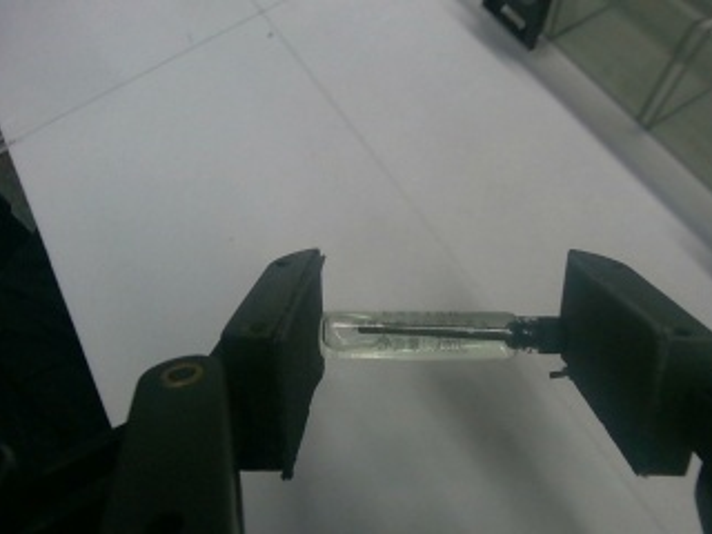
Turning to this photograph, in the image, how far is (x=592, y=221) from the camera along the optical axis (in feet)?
0.466

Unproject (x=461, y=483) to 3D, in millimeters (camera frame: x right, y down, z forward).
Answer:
(27, 56, 122)

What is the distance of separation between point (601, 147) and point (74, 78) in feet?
0.644

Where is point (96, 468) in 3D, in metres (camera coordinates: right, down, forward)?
(-0.034, 0.026, 0.065)

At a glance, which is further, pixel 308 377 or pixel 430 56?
pixel 430 56

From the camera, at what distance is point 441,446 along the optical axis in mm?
126

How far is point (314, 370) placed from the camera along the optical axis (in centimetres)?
9.1

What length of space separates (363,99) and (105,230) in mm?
98

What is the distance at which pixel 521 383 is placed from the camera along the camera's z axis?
0.128 metres

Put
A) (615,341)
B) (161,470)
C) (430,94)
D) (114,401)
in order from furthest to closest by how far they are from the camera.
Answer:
(430,94), (114,401), (615,341), (161,470)

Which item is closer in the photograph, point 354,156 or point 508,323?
point 508,323

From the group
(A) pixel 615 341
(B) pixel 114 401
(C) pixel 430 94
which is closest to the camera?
(A) pixel 615 341

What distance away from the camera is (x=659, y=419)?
6.6cm

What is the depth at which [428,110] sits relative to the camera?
0.546 feet

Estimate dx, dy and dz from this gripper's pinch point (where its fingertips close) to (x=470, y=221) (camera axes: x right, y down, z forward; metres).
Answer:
(0.017, -0.023, 0.037)

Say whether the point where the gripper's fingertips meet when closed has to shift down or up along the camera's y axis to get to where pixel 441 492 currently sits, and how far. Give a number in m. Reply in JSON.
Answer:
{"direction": "down", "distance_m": 0.049}

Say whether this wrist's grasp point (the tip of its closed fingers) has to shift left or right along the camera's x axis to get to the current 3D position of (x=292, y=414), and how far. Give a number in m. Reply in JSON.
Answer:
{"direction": "left", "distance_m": 0.028}

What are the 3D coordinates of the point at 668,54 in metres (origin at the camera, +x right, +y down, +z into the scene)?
(0.085, -0.058, 0.124)

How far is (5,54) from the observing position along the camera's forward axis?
0.204 metres

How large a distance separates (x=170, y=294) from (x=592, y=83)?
0.156 metres

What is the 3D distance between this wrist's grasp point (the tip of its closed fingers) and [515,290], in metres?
0.039

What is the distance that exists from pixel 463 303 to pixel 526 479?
0.049 m

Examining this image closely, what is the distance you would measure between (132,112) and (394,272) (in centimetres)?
11.7

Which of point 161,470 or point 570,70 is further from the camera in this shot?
point 570,70

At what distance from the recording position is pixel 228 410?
0.062 metres

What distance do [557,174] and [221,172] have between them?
112 mm

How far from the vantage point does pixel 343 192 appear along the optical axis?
15.9 centimetres
